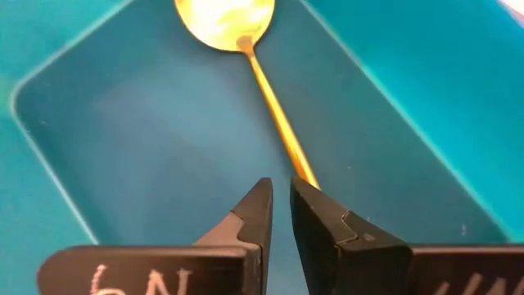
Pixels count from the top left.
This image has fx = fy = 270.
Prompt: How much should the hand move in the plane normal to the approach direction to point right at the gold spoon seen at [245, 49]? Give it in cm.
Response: Shift 1.9cm left and 5.3cm up.

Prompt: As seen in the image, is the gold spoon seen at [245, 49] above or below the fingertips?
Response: In the image, the gold spoon seen at [245, 49] is above the fingertips.

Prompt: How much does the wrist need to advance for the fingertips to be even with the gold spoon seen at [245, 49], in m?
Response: That'd be 0.059m.

